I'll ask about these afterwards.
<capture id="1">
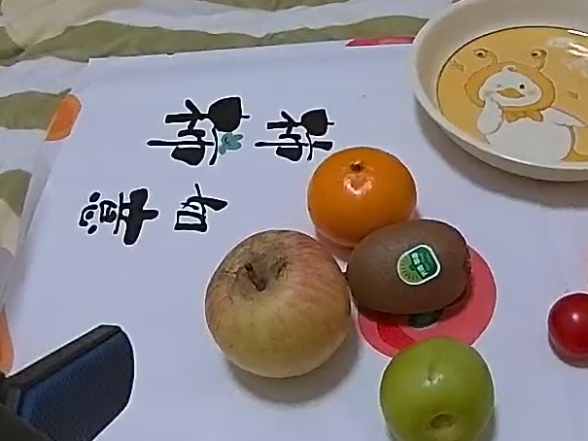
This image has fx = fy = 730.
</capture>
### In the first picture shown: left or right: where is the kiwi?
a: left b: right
b

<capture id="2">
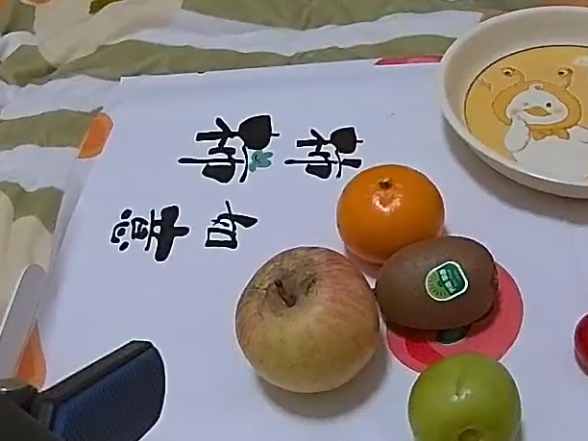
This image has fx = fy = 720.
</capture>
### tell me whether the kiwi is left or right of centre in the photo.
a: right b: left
a

